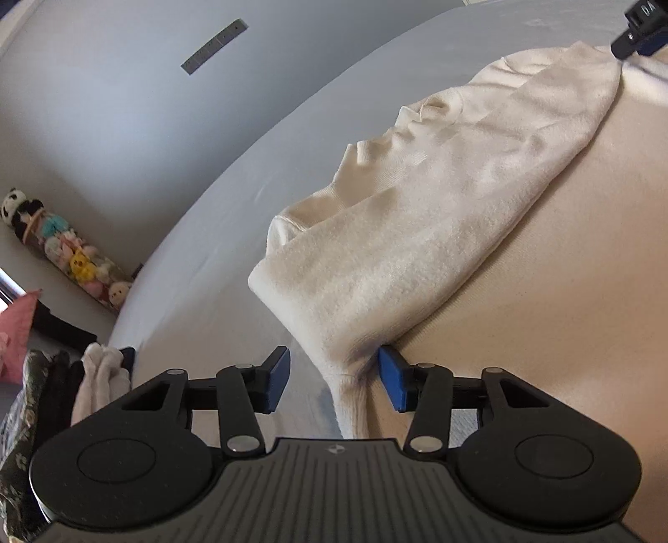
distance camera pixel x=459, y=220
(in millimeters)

Approx. 177 millimeters

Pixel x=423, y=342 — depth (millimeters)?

Approx. 151 millimeters

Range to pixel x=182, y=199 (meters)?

Approx. 1.653 meters

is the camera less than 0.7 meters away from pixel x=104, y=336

No

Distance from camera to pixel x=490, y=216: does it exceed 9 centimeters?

Yes

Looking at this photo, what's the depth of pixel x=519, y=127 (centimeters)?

Approx. 19.7 centimeters

